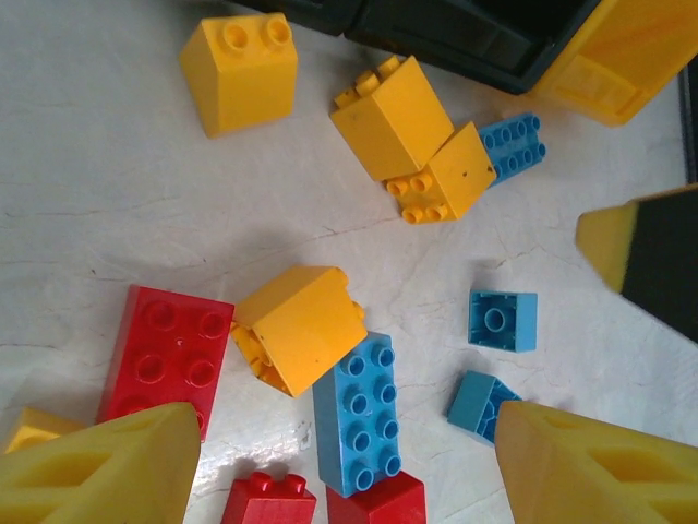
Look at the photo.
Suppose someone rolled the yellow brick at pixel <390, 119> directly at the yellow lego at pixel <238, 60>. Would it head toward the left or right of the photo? Left.
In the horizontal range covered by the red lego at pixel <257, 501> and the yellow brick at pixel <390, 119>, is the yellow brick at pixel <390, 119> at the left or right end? Right.
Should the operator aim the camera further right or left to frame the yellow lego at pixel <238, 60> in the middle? Left.
